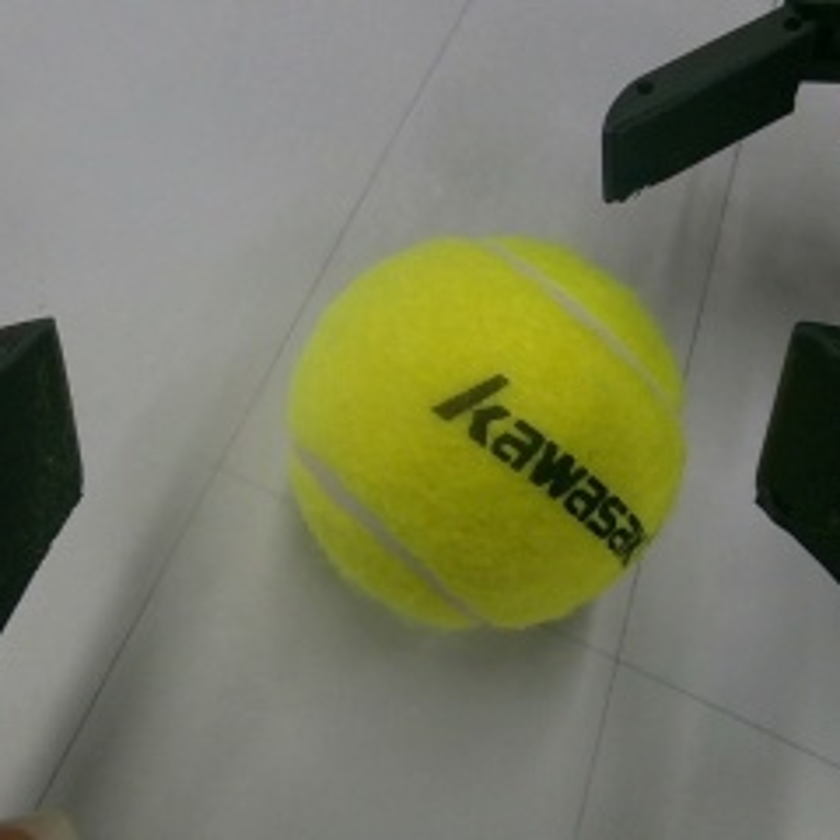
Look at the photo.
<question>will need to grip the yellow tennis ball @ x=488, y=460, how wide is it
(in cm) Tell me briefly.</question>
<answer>Around 6 centimeters, I'd say.</answer>
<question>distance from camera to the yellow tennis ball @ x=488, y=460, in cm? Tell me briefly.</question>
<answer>It's roughly 10 centimeters from the lens.</answer>
